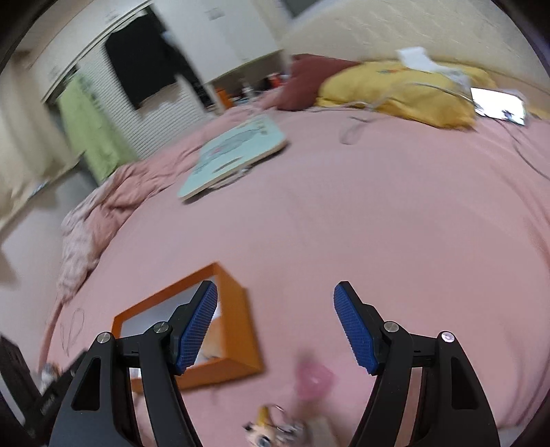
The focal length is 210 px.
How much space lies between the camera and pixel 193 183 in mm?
631

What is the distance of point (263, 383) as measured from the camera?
0.573 ft

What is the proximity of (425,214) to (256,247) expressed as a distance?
0.25 metres

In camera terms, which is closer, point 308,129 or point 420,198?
point 420,198

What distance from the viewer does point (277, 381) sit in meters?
0.17

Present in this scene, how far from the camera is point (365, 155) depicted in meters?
0.37

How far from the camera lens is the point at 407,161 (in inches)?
11.80

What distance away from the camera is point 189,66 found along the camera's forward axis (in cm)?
107.9

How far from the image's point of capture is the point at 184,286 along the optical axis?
26.4cm

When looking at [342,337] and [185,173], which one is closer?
[342,337]

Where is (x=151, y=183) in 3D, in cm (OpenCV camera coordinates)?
(-65.7, -25.5, 97.7)

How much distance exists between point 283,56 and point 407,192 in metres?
1.59

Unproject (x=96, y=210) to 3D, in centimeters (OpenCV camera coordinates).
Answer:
(-95.2, -10.6, 83.9)

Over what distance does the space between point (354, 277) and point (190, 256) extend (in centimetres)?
31.6

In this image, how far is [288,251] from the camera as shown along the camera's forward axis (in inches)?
11.51

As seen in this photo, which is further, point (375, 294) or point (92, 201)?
point (92, 201)
